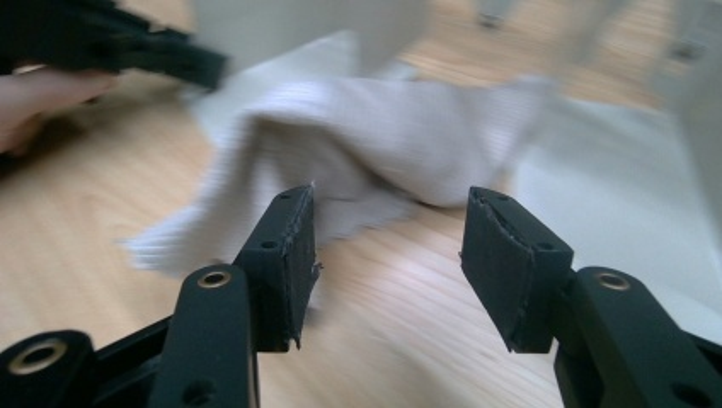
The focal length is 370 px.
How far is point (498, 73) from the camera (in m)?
0.24
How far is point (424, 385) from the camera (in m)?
0.13
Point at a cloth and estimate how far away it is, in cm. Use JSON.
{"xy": [383, 136], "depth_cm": 14.6}
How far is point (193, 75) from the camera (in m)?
0.23
